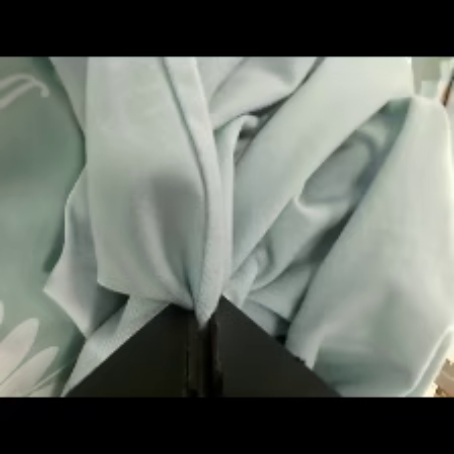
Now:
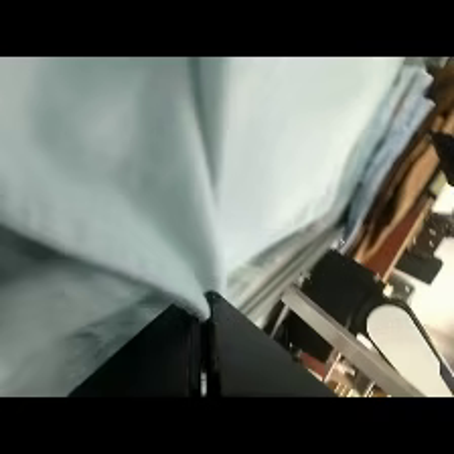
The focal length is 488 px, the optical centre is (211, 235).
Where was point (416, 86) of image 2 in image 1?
out of view
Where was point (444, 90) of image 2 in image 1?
out of view
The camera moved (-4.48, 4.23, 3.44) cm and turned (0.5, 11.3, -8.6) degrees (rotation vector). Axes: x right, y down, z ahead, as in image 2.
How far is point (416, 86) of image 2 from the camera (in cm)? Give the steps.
Same point in image 1: out of view, so can't triangulate
Estimated depth ~ 59.9 cm
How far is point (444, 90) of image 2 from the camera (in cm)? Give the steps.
Same point in image 1: out of view, so can't triangulate
Estimated depth ~ 60.9 cm
